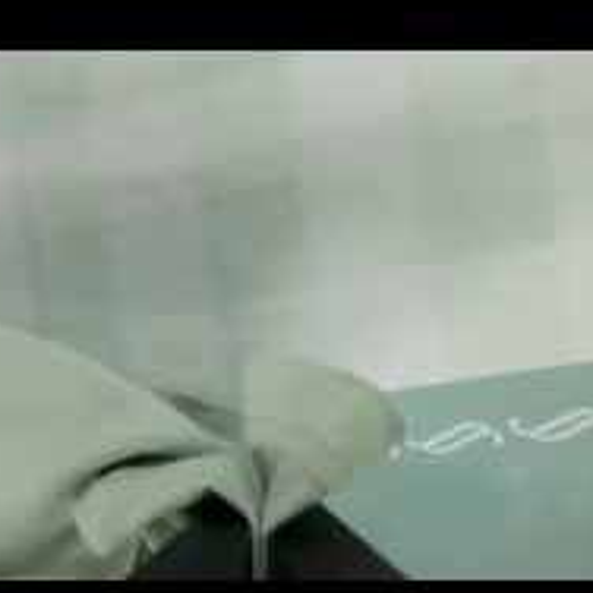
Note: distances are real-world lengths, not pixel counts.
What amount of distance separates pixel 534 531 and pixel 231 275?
140mm

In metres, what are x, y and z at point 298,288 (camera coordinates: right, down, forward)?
(0.001, -0.003, 0.268)

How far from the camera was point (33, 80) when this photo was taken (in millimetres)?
293

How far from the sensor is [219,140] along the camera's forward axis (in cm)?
27.7

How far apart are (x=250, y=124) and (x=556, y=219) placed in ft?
0.37

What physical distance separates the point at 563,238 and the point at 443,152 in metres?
0.05

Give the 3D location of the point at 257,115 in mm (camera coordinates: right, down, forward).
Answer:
(-15, -67, 273)

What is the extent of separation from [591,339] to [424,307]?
5.5 centimetres

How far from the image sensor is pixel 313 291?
0.27 meters

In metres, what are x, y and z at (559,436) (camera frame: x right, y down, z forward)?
(0.088, 0.047, 0.244)

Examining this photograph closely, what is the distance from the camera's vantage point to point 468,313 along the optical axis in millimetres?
253

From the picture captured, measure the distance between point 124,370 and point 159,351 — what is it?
0.02 m

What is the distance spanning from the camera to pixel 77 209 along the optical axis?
0.955ft

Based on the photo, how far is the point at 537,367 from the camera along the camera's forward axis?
247mm

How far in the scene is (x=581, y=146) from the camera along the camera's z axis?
0.815ft

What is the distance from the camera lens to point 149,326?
0.929 feet

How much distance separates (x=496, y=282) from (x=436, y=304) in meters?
0.02

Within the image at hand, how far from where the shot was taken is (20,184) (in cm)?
29.5
